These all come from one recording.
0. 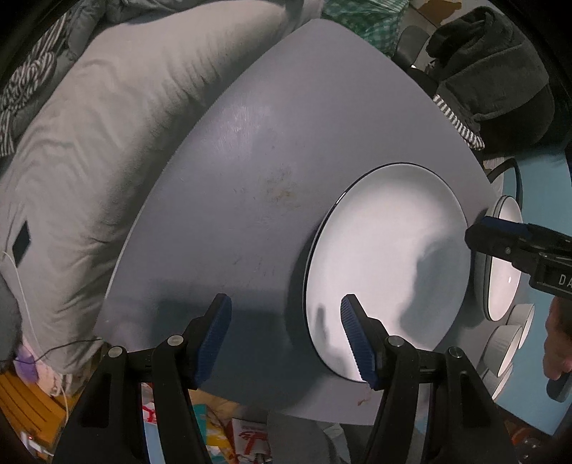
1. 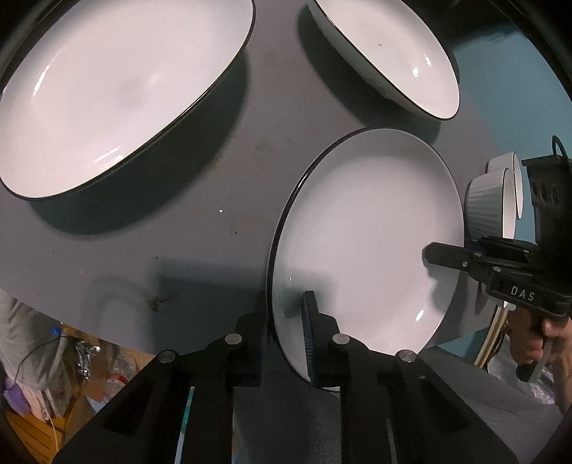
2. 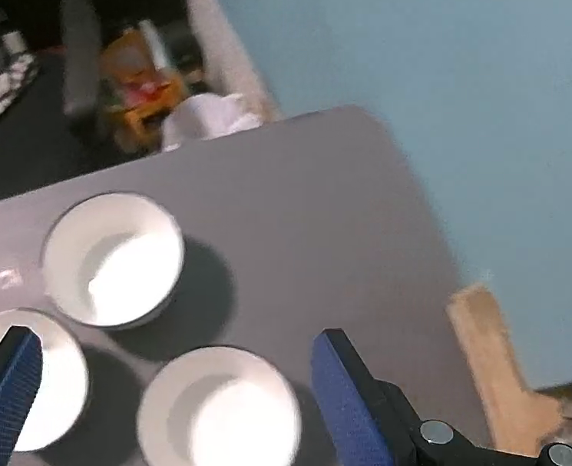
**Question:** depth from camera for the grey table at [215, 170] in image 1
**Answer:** around 0.105 m

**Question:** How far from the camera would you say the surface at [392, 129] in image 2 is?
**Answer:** around 0.462 m

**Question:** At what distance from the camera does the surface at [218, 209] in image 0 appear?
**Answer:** around 0.135 m

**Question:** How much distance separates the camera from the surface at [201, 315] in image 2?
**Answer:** around 0.381 m

